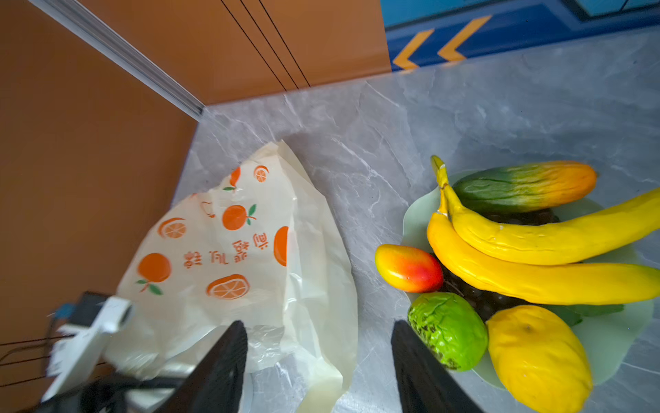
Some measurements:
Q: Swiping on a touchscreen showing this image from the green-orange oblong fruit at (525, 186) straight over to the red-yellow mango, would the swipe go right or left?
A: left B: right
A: A
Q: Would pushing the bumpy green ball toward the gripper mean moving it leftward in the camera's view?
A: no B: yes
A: B
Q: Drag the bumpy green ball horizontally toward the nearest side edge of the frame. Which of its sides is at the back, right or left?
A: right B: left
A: B
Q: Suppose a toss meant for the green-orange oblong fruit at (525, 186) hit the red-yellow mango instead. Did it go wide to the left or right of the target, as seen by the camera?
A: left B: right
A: A
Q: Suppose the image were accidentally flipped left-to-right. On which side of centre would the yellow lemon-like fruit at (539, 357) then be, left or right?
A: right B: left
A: B
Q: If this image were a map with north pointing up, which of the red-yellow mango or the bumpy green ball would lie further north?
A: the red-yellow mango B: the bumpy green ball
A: A
